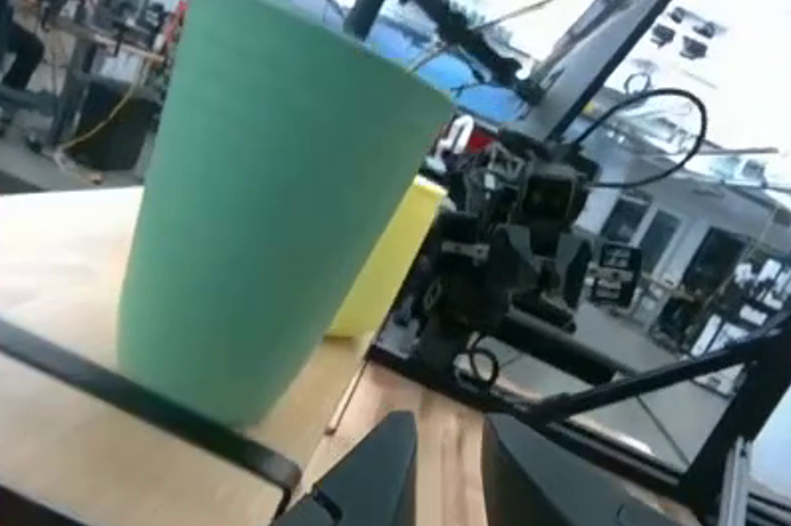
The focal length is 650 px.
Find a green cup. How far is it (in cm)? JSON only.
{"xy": [279, 222], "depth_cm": 18.7}
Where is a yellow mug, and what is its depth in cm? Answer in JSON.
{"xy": [391, 262], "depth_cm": 32.8}
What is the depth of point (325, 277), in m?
0.206
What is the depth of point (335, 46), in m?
0.165
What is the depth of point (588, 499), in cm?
7.3
